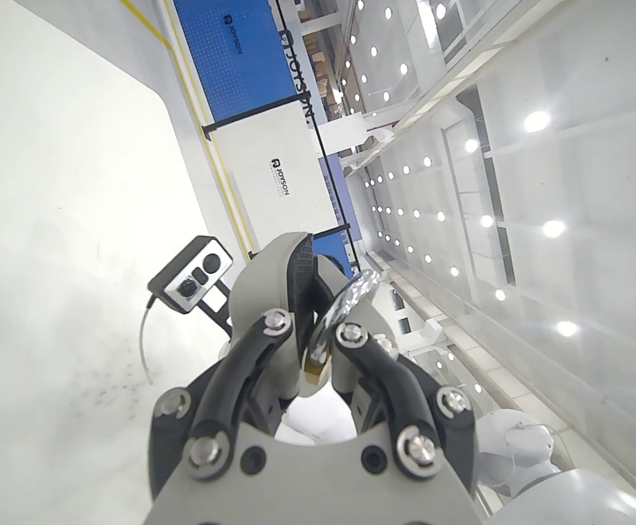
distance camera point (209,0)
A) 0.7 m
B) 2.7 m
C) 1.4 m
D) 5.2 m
B)

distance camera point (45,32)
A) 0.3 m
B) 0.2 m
A)

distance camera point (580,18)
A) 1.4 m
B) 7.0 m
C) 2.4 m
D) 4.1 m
C)

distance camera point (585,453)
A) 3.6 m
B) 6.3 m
A)

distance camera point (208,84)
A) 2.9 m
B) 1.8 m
A)

